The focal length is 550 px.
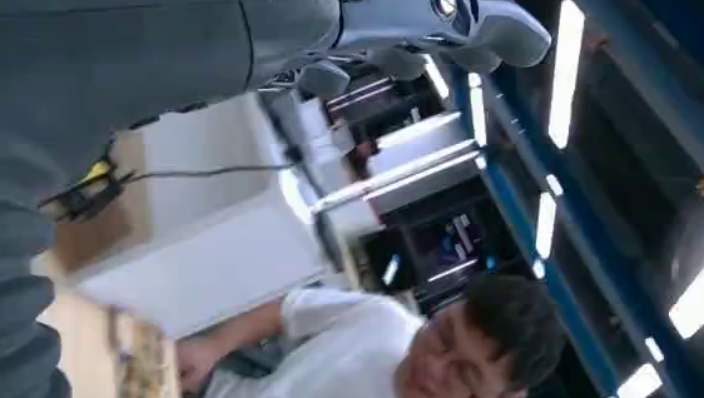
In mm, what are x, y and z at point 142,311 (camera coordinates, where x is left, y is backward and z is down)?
(250, -684, 135)

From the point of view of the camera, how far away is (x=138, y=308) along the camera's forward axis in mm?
678

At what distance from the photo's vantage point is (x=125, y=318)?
2.218 ft

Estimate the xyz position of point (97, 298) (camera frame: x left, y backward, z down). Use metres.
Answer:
(0.283, -0.639, 0.111)

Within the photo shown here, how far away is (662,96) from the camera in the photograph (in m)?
2.391

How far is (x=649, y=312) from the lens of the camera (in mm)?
4120

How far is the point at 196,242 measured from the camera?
2.006 ft

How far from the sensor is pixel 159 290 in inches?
26.04

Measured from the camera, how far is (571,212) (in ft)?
14.900

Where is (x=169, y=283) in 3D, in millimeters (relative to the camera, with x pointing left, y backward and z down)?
(209, -655, 98)

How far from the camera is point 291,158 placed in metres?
0.650

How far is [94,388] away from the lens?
0.584m
